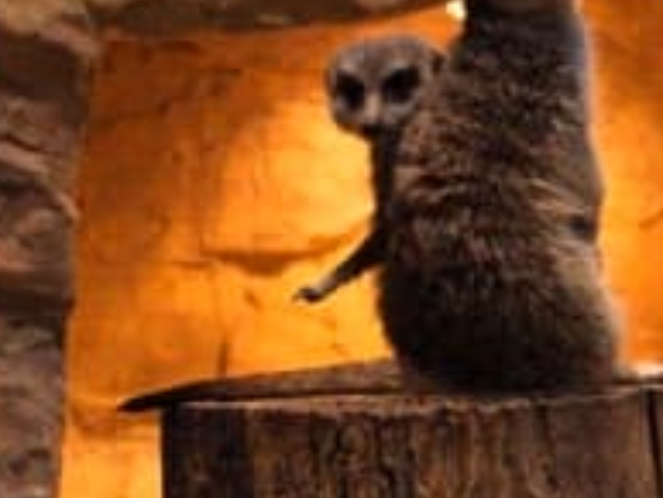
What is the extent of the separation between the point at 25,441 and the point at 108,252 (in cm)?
170

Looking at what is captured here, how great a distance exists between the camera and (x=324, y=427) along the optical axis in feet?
8.35

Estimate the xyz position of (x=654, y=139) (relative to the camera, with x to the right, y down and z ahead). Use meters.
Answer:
(0.90, -0.31, 6.69)

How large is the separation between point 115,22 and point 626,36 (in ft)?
7.06

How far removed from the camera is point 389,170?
3197 millimetres

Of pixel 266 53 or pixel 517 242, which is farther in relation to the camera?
pixel 266 53

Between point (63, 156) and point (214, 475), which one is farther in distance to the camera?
point (63, 156)

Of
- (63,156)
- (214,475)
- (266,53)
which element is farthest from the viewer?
(266,53)

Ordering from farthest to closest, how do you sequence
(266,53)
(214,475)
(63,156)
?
(266,53), (63,156), (214,475)

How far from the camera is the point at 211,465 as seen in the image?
2599mm

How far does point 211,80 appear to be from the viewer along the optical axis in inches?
255

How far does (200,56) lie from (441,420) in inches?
159

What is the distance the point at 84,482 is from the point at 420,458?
388 centimetres

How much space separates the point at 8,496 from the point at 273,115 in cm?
193

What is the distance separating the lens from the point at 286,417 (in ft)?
8.41

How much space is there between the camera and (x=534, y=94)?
2983 mm

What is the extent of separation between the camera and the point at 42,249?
4.91 meters

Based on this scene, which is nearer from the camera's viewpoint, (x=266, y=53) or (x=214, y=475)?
(x=214, y=475)

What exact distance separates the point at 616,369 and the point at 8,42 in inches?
85.8

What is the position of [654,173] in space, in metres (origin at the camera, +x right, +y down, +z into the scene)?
(0.90, -0.21, 6.71)

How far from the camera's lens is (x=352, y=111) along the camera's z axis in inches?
128

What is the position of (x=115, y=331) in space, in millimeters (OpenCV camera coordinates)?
(-579, 222, 6519)

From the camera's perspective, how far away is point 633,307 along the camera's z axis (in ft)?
22.0
